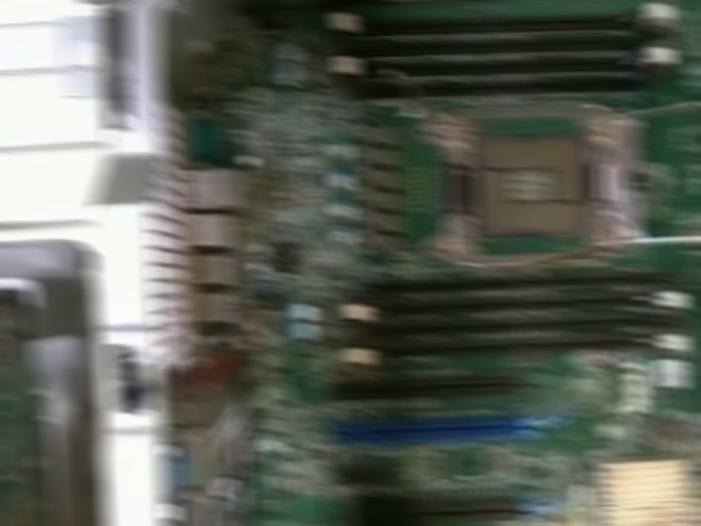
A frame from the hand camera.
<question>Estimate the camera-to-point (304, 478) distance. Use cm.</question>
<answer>35.5</answer>
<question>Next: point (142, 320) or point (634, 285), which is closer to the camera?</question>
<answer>point (142, 320)</answer>
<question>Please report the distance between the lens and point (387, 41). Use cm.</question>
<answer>35.7</answer>
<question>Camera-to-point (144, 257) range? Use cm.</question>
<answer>20.5</answer>
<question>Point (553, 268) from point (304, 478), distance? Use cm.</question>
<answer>15.9</answer>
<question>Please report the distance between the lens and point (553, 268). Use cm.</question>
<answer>36.0</answer>
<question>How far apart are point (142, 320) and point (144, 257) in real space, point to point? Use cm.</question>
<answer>1.8</answer>
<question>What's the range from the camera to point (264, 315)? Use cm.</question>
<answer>35.2</answer>
